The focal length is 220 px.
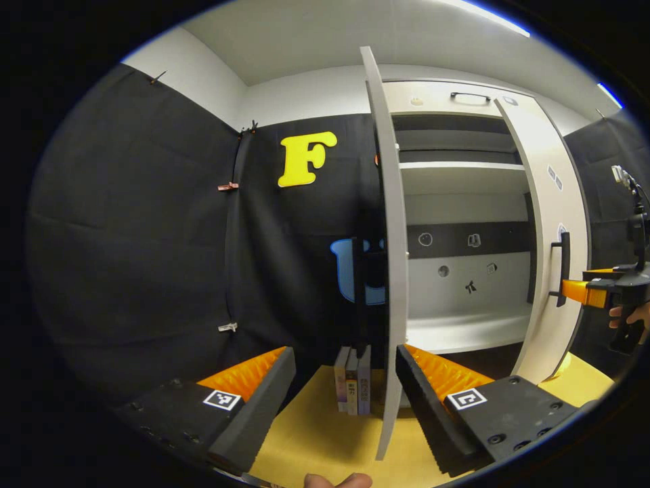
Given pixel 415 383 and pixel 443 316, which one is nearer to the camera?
pixel 415 383

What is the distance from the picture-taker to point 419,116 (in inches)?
16.08

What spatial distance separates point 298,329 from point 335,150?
962mm

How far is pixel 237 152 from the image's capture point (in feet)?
3.409

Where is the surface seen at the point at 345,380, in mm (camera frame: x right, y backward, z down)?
(47, -488, 429)

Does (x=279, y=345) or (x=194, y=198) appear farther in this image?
(x=279, y=345)

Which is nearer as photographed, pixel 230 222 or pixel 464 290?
pixel 464 290

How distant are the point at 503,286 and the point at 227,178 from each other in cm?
132.0

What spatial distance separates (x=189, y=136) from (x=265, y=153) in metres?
0.423

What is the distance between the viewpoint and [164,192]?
62.8 cm

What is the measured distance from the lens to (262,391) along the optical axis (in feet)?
0.270

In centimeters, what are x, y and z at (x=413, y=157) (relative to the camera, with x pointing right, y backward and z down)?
(29.1, -63.4, -33.4)

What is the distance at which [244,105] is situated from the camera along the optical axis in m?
1.112

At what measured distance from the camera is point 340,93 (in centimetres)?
95.6

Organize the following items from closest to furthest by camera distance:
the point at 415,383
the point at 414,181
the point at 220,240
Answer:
the point at 415,383 < the point at 414,181 < the point at 220,240

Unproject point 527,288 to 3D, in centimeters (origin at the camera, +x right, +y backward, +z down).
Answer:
(72.6, -51.3, 18.4)

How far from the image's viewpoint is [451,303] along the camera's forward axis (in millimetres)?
612

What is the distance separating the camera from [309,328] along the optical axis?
36.49 inches

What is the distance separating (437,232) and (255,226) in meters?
0.776

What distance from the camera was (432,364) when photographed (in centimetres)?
9.8

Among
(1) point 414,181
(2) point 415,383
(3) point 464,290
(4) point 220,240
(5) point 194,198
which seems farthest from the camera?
(4) point 220,240

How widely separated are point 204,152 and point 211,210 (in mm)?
320

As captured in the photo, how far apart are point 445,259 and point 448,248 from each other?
0.042 metres
